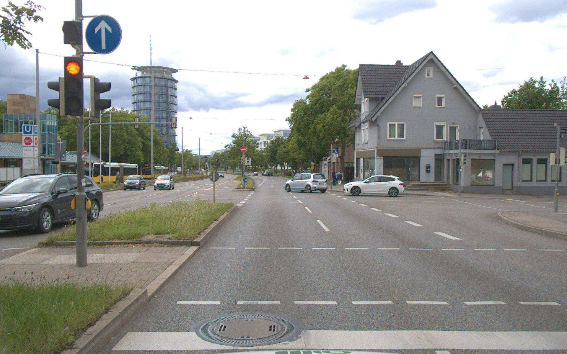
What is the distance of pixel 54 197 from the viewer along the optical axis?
1265cm

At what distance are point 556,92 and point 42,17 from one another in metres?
54.8

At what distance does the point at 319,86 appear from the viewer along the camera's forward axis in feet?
203

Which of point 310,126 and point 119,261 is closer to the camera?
point 119,261

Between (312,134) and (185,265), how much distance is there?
5370 cm

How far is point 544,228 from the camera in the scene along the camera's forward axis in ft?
43.7

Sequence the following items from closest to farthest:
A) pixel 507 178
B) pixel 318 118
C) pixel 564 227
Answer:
pixel 564 227, pixel 507 178, pixel 318 118

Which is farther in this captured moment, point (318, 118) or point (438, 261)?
point (318, 118)

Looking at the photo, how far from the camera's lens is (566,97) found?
5853cm

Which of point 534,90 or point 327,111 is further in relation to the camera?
point 327,111

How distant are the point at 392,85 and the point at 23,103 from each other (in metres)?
49.3

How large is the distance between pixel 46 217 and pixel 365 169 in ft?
133

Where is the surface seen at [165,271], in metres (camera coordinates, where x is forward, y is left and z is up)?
(7.21, 1.85, -1.40)

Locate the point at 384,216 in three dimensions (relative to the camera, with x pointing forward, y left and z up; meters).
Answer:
(17.86, -3.62, -1.51)

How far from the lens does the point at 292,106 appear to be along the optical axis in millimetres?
63833

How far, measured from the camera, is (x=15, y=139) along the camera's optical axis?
6274 cm

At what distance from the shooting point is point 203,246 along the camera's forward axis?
32.2ft

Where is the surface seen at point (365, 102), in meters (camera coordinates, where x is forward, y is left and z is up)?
(49.00, -7.93, 7.06)

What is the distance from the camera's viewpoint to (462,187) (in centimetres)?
4036

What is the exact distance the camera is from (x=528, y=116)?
4295 centimetres

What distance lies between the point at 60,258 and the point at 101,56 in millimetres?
3334

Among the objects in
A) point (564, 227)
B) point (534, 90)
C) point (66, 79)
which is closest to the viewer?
point (66, 79)

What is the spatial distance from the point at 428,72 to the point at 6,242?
42.3m
